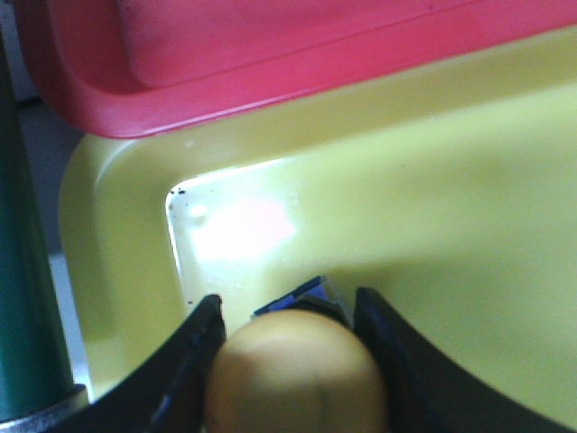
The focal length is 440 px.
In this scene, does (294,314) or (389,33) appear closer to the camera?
(294,314)

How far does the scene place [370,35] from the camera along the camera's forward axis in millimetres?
135

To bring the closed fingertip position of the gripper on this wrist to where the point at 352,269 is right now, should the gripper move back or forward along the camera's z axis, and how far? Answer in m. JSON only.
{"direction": "forward", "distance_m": 0.048}

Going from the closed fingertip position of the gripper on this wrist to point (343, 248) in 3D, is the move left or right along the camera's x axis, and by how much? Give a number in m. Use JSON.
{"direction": "right", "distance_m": 0.018}

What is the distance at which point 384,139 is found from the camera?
0.538 ft

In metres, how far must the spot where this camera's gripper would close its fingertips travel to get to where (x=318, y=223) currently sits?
0.057

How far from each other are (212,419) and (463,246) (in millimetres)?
110

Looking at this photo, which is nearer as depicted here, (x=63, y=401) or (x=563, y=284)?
(x=63, y=401)

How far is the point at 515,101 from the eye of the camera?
158 mm

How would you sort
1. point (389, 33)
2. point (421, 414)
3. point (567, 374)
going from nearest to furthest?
point (421, 414) < point (389, 33) < point (567, 374)

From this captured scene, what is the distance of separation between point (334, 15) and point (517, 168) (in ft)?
0.282

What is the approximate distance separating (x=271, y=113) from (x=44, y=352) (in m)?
0.091

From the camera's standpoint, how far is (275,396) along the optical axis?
0.089m

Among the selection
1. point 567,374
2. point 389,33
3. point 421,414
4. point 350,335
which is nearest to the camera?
point 421,414

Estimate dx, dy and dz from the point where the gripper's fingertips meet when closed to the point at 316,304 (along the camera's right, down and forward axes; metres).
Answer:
(0.008, 0.003, 0.041)

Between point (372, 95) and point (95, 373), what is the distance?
4.92 inches

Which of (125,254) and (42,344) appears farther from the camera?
(125,254)

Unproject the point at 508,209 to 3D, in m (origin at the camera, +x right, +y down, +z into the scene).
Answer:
(0.079, 0.001, 0.159)

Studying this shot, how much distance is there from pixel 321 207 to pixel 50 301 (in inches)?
3.65

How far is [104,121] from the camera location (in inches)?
5.63

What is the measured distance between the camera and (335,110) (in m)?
0.146

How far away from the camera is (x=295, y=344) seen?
0.299 feet

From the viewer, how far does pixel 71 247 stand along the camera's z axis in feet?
0.473

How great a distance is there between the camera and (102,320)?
0.467 feet

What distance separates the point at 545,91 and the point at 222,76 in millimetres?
112

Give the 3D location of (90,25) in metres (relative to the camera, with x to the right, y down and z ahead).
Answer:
(-0.068, -0.062, 0.155)

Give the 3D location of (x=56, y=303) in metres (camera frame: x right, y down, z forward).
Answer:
(-0.060, 0.026, 0.118)
